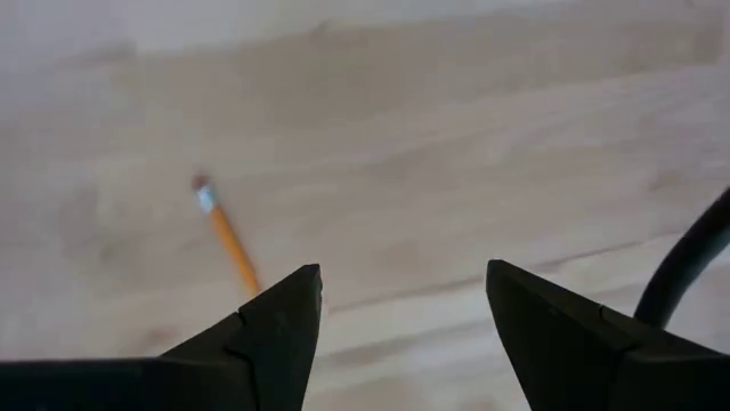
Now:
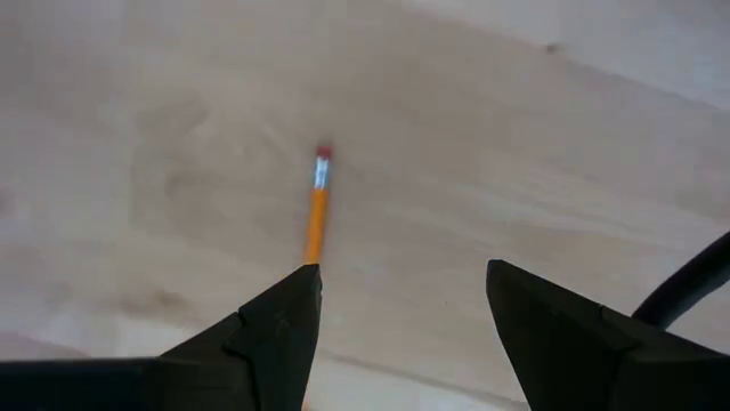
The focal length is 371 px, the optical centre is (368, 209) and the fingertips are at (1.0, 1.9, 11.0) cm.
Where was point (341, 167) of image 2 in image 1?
[219, 188]
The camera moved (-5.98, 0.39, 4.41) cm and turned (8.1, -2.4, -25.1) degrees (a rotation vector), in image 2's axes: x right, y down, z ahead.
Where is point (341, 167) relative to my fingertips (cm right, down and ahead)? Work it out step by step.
Match in image 1: (219, 188)
Lens distortion: small
Corrected for the turn = (219, 188) rotated by (-8.1, 2.4, 25.1) degrees = (249, 182)
Disparity in x = 249 - 341 = -92 px
Pixels from centre = 249 - 368 = -119 px
Depth = (focal length * move right - pixels from centre * move ahead) / disparity = (371 * (-5.98) - (-119) * 4.41) / (-92) = (-2218.58 - (-524.79)) / (-92) = -1693.79 / (-92) = 18.4 cm
Right of the camera = (x - centre x) * depth / focal length = (341 - 368) * 18.4 / 371 = -1.3 cm
Down from the camera = (y - centre y) * depth / focal length = (167 - 209) * 18.4 / 371 = -2.1 cm
From the fingertips = (right, down, depth) - fingertips = (-1.3, -2.1, 18.4) - (1.0, 1.9, 11.0) = (-2.3, -4.0, 7.4) cm
Would closing now pinch that exact spot? no
